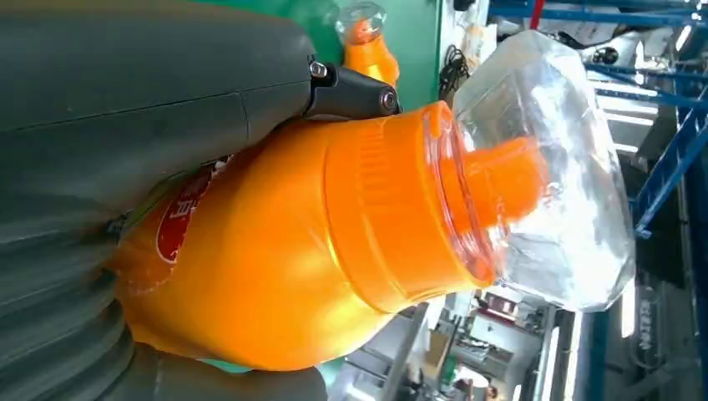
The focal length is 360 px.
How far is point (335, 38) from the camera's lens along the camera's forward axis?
42.6cm

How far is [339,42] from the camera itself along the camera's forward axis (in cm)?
43.4

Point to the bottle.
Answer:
(275, 276)
